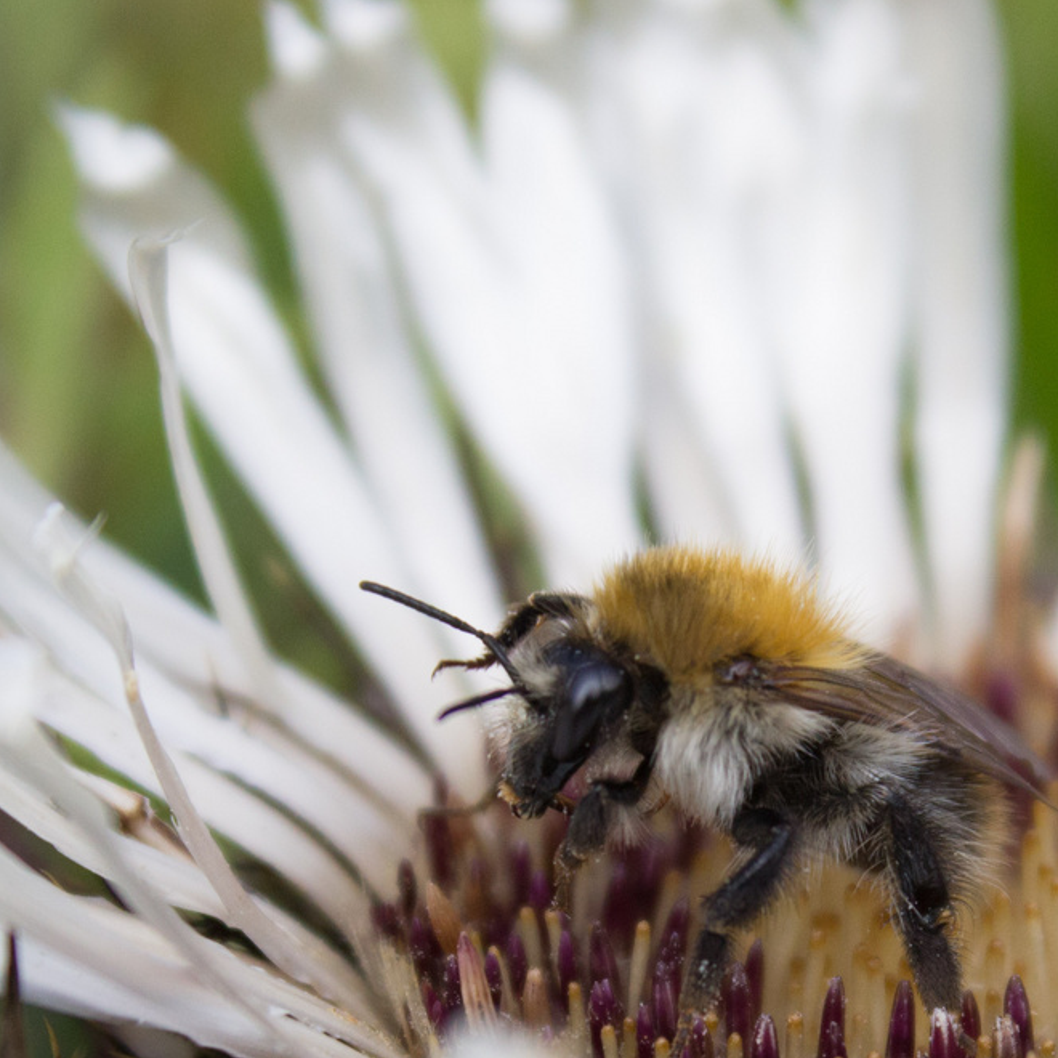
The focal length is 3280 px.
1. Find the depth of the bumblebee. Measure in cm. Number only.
9.2
